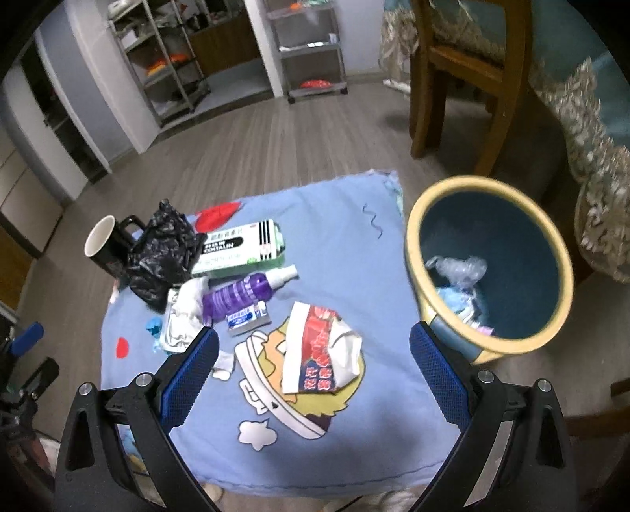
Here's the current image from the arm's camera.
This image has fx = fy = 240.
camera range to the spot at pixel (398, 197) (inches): 15.3
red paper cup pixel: Not found.
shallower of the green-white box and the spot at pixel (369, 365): spot at pixel (369, 365)
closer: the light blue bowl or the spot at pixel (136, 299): No light blue bowl in this image.
